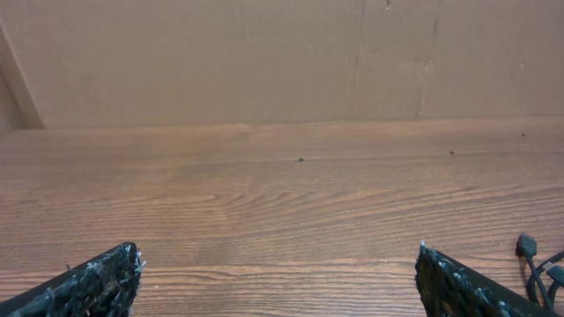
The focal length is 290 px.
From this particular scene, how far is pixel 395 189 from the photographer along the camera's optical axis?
407 mm

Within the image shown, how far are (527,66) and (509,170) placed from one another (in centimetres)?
29.3

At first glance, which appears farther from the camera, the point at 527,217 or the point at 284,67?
the point at 284,67

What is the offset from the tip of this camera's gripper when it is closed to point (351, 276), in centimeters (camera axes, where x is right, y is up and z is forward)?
(6.9, -8.5, 19.1)

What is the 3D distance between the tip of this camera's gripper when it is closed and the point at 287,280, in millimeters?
207

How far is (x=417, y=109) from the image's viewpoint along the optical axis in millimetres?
622

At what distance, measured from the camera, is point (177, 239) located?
334 millimetres

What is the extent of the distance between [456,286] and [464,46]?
636 millimetres

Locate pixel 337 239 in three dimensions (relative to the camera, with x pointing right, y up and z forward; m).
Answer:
(0.062, -0.093, 0.328)

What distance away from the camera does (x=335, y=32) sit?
1.787 ft

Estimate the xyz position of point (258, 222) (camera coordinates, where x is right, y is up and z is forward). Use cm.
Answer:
(-3.0, -7.9, 35.7)

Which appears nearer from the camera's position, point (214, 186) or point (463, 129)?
point (214, 186)

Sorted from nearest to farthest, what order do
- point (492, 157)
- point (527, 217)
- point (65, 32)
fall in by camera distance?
point (527, 217)
point (492, 157)
point (65, 32)

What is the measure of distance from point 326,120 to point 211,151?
10.22 inches

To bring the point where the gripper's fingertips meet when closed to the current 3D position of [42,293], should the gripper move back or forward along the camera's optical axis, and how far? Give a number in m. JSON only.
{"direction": "back", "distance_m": 0.033}

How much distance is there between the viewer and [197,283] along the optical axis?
28.3 cm

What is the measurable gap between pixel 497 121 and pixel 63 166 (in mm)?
851

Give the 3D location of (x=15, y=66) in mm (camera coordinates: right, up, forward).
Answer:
(-526, 182, 559)

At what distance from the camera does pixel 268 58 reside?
564 millimetres

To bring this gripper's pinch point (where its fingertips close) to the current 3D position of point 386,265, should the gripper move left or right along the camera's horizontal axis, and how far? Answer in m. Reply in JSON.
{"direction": "right", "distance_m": 0.109}

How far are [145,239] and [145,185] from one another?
0.119 metres

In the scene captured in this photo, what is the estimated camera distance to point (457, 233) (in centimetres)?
33.2

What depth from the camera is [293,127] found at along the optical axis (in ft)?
1.983

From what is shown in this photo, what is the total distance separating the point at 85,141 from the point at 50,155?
0.064m

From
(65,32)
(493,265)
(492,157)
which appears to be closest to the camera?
(493,265)

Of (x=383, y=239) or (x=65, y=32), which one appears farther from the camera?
(x=65, y=32)

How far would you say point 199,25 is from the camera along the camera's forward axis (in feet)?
1.747
